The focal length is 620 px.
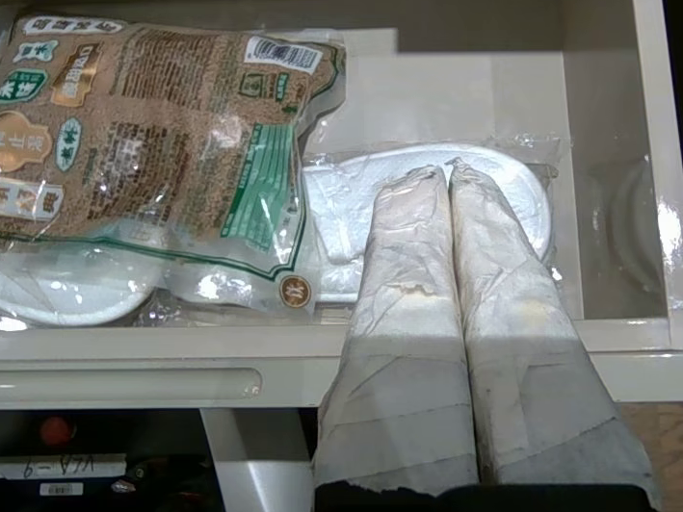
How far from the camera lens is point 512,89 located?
0.469 metres

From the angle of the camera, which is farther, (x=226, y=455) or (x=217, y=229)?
(x=226, y=455)

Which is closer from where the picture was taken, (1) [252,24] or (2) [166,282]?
(2) [166,282]

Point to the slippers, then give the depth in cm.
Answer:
(346,203), 42.9 cm

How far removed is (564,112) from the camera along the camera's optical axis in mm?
460

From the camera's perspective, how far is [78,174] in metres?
0.434

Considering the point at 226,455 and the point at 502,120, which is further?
the point at 226,455

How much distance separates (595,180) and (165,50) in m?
0.313

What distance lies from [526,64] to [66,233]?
35.4 cm

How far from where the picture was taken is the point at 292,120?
43.0 cm

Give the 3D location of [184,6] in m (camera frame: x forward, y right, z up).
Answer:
(0.515, -0.128, 0.206)

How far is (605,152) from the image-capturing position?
1.232ft

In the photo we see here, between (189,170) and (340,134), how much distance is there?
0.391ft

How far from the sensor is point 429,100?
18.74 inches

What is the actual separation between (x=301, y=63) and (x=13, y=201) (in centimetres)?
21.7

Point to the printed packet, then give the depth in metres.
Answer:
(130, 136), 0.435 metres

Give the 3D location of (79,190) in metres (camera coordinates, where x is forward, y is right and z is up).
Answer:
(0.431, -0.175, 0.045)

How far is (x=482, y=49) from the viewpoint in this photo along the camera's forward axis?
1.563 feet

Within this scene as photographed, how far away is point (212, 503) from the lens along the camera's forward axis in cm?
60.7
